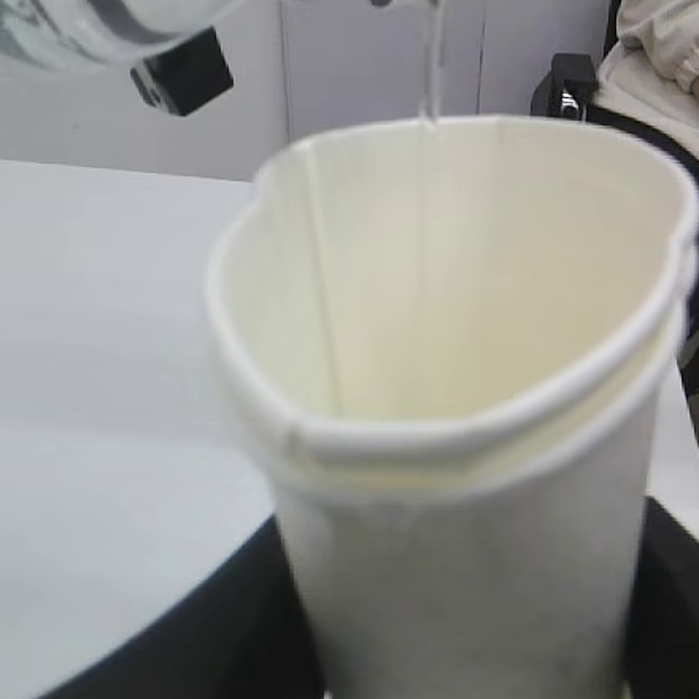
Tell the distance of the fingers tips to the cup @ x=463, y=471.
approximately 5.3cm

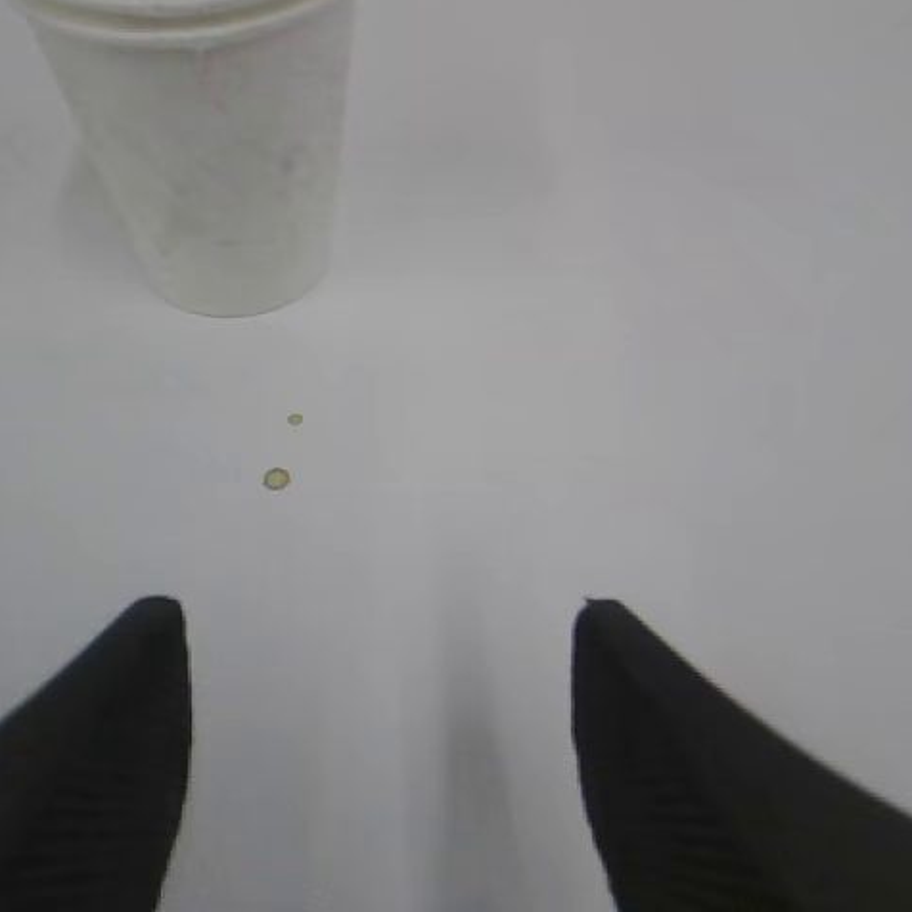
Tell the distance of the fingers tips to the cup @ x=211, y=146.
approximately 12.7cm

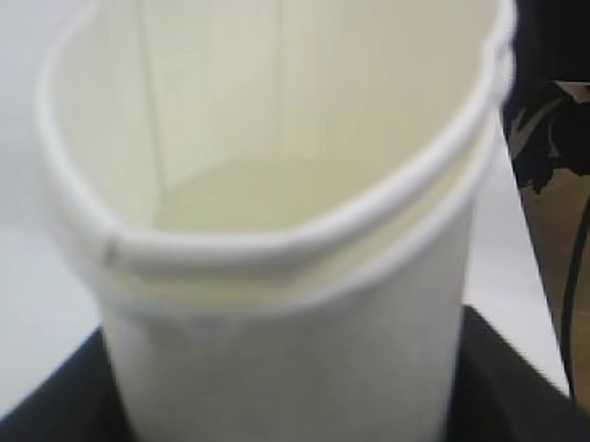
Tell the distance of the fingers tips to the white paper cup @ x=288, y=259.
approximately 5.4cm

